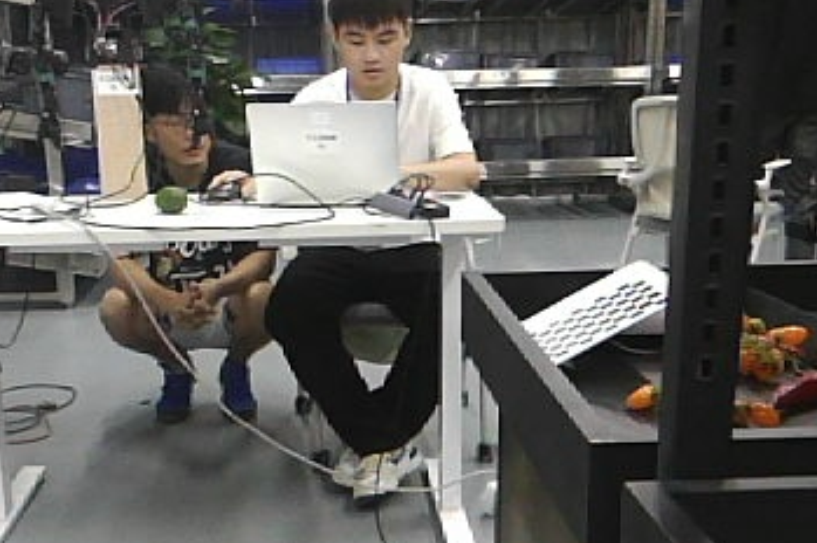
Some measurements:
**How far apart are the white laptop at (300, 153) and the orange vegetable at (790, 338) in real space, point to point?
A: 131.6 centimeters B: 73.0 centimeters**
A

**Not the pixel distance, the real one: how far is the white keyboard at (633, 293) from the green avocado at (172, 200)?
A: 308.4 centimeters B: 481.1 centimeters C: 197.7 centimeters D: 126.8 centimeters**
D

